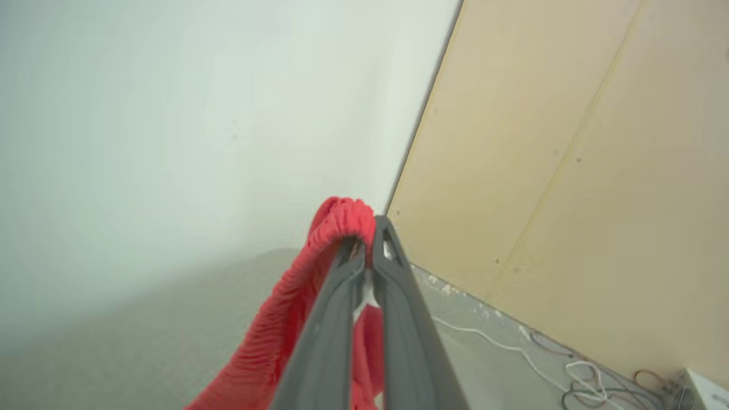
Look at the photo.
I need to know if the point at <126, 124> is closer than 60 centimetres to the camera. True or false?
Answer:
true
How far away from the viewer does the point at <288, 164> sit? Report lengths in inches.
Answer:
28.0 inches
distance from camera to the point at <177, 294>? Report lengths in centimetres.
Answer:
39.6 centimetres
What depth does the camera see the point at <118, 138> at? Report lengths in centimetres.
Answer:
38.8 centimetres
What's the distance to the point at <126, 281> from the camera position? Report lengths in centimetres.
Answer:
47.8 centimetres
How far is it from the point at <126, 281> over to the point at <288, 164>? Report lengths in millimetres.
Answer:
413 millimetres
